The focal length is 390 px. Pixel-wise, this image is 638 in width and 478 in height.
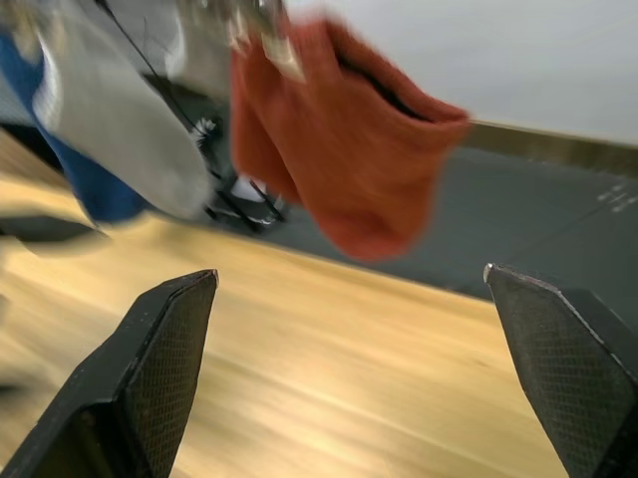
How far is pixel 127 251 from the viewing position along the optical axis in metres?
0.390

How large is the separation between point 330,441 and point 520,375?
0.206 meters

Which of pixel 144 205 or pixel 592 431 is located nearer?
pixel 592 431

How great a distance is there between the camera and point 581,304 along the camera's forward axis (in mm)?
72

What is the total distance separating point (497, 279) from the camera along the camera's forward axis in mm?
101

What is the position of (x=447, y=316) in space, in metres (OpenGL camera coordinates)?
(0.092, -0.057, -0.280)

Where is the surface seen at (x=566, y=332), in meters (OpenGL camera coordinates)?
(0.046, -0.018, -0.071)

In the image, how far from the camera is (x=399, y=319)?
289 millimetres

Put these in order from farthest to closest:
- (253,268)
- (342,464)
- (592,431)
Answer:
(253,268) > (342,464) > (592,431)

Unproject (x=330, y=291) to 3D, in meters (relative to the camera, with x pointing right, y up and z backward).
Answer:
(0.009, -0.044, -0.314)

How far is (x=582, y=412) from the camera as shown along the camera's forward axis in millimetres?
66

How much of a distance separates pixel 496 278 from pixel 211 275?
7.5cm

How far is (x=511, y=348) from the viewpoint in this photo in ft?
0.308

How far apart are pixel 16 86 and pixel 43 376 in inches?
9.58

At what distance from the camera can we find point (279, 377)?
29.0 cm

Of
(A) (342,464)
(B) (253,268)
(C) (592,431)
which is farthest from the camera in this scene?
(B) (253,268)

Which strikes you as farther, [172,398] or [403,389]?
[403,389]

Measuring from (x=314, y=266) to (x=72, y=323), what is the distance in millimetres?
238

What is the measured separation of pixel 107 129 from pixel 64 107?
0.034m

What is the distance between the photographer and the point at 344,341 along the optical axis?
29.2cm

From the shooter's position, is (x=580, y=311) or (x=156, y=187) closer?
(x=580, y=311)

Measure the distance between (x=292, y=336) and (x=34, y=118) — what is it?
24.9 centimetres

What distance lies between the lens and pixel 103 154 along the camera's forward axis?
0.995 ft
